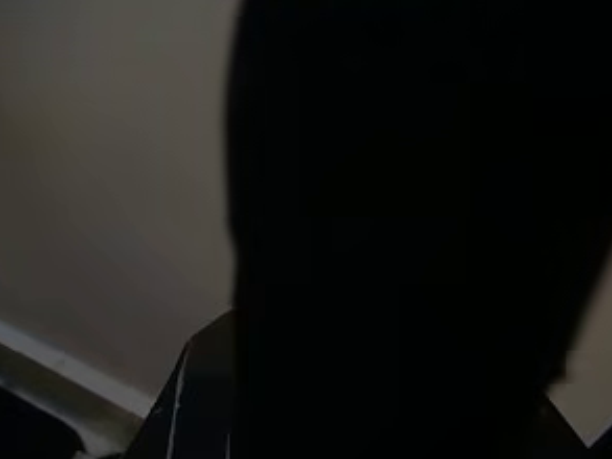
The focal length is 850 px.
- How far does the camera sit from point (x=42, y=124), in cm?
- Looks like 48 cm.
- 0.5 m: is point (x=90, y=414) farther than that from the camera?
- yes
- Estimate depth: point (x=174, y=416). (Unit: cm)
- It's about 9 cm away.
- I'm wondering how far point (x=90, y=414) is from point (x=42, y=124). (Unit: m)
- 0.31 m or so.
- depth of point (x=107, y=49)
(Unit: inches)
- It's about 17 in away.
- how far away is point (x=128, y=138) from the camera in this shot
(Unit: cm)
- Approximately 46 cm.
